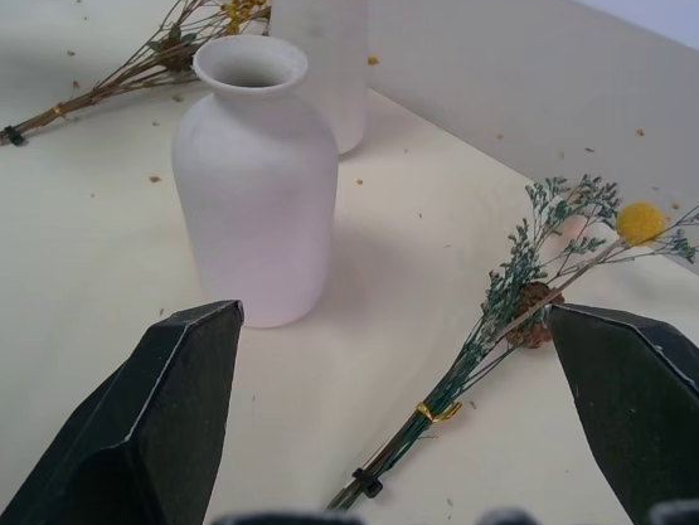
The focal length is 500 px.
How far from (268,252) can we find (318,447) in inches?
3.88

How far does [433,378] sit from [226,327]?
201 mm

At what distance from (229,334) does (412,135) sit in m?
0.374

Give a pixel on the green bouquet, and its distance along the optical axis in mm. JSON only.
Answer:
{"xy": [520, 307], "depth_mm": 282}

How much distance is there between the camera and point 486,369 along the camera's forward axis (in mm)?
281

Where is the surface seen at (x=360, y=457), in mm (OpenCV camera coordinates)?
(6, 96, 242)

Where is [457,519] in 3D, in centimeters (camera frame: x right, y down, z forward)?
(5.0, 11.9, 22.8)

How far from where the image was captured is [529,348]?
0.951 feet

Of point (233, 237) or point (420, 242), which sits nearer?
point (233, 237)

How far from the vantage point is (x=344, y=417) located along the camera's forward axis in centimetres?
25.5

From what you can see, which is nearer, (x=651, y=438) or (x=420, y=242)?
(x=651, y=438)

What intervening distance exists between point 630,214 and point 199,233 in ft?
0.831

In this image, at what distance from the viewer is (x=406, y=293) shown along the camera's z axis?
31.2 cm

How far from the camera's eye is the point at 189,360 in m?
0.074

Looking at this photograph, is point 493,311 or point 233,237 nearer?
point 233,237

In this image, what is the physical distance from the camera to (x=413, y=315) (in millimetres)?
301

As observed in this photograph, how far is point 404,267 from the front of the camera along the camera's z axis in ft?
1.076

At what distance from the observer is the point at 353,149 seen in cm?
41.3

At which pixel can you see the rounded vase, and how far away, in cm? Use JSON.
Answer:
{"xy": [258, 178], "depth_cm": 21.0}
